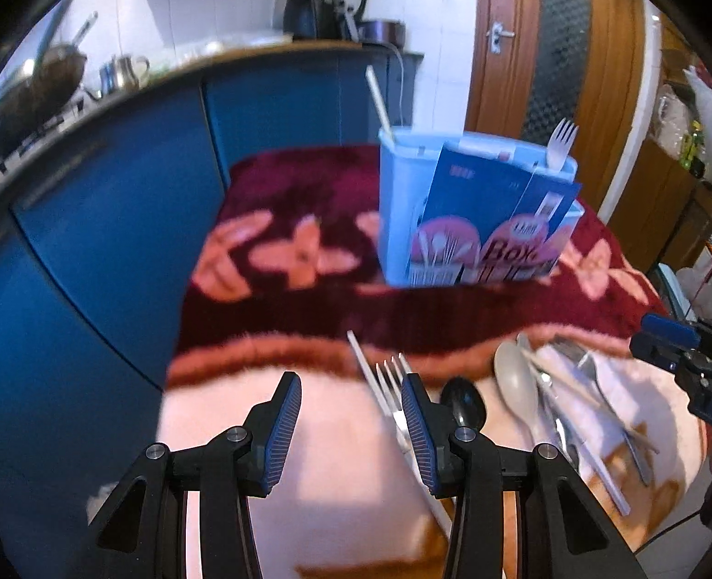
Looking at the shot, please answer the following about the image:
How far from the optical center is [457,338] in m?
0.193

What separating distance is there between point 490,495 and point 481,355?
147mm

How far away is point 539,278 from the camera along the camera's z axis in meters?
0.238

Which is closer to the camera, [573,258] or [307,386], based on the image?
[307,386]

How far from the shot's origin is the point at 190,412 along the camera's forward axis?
0.156m

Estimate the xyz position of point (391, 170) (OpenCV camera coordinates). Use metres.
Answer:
(0.023, -0.079, 0.175)

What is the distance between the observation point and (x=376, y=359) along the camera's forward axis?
0.599 ft

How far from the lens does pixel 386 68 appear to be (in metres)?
0.881

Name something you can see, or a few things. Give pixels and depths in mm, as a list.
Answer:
- grey spoon [514,382]: 162 mm
- black spoon [464,401]: 152 mm
- metal fork [393,373]: 176 mm
- red flowered blanket [291,198]: 321 mm
- white fork [560,143]: 194 mm
- light blue utensil box [452,221]: 181 mm

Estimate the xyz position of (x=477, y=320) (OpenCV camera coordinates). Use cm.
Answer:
(9.4, 2.3, 20.4)

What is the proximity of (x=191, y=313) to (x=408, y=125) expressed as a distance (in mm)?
1487

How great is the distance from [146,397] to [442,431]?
661mm

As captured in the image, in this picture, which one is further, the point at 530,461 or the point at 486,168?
the point at 486,168

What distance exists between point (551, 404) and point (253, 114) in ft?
2.195

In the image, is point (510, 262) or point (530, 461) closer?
point (530, 461)

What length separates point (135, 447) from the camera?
1.469ft

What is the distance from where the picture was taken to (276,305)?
0.706 ft

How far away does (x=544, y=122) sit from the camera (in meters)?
0.987
